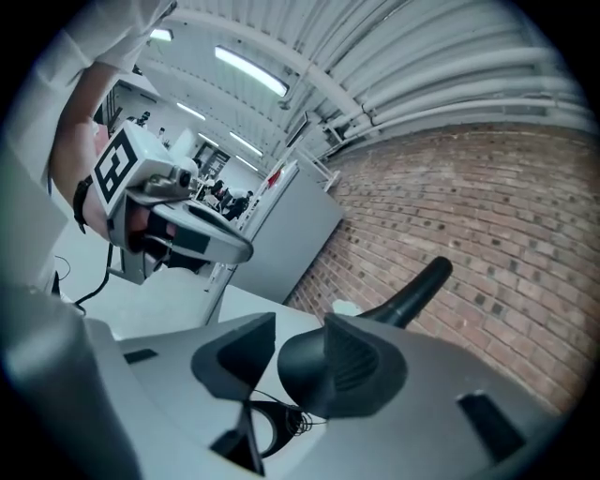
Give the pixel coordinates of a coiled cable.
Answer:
(300, 425)

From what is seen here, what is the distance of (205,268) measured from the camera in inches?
66.54

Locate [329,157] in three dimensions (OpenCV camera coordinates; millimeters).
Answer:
(492, -1457, 2164)

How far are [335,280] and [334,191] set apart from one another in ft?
3.46

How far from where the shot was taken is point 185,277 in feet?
4.23

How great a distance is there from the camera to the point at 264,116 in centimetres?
248.5

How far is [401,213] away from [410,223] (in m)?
0.10

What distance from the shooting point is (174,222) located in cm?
9.7

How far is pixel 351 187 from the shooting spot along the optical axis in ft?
4.29

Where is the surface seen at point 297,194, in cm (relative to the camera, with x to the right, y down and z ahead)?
(-1.9, -31.4, 89.4)

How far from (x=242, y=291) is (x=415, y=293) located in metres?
0.70

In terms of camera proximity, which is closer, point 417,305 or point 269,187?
point 417,305

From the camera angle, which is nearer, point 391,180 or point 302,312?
point 302,312

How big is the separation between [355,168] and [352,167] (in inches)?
3.10

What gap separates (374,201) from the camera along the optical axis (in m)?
0.97

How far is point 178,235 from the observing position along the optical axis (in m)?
0.10

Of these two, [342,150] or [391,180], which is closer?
[391,180]

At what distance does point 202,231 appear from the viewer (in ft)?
0.36
